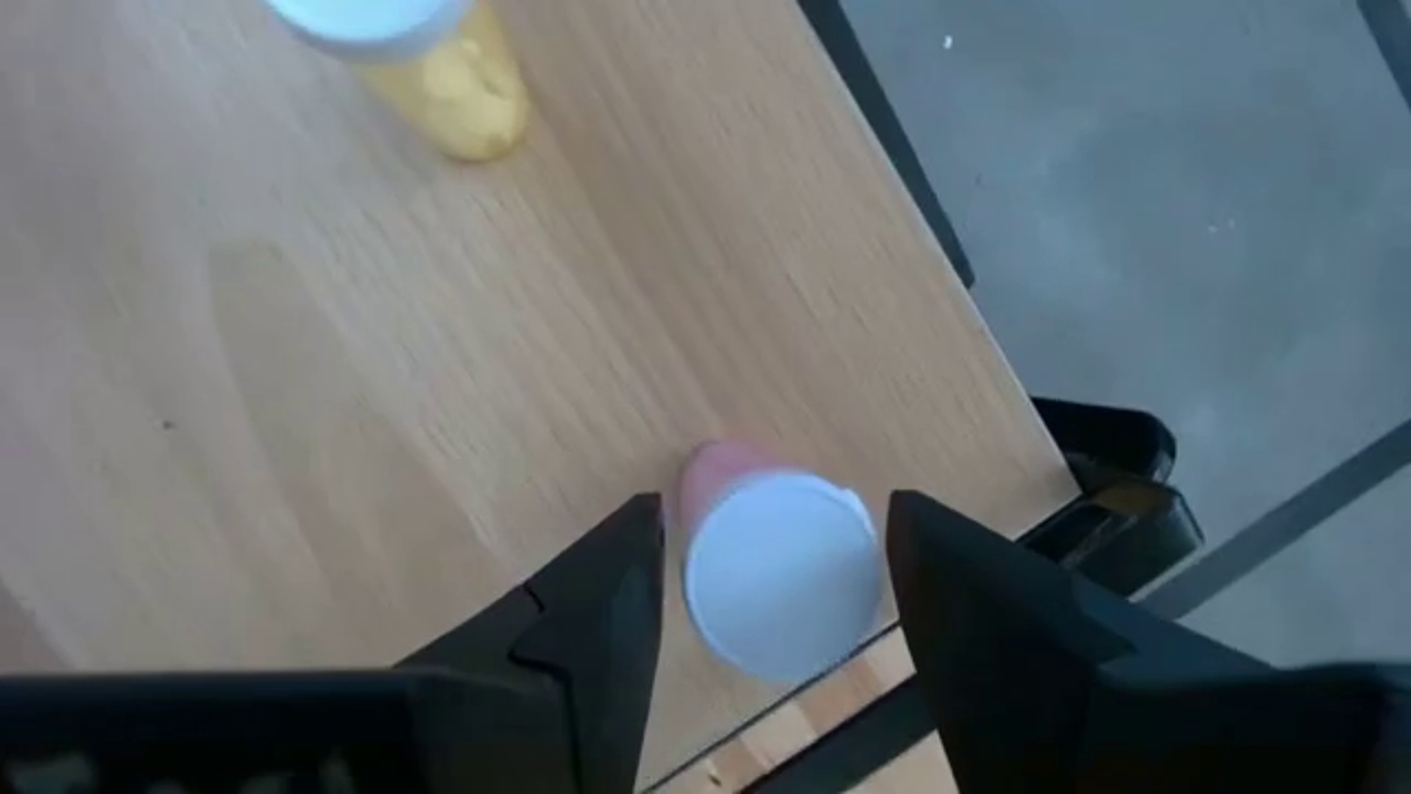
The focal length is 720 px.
If the image were flipped so that up becomes down, which side of the bottle @ (424,47) would the white cap @ (781,554) be on, left or right? Answer: right
If the white cap @ (781,554) and the bottle @ (424,47) swapped places, which way would the white cap @ (781,554) have to move across the image, left or right? Answer: left
If a banner gradually covered the image from the top down, which of the bottle @ (424,47) or the white cap @ (781,554) would be hidden first? Answer: the bottle
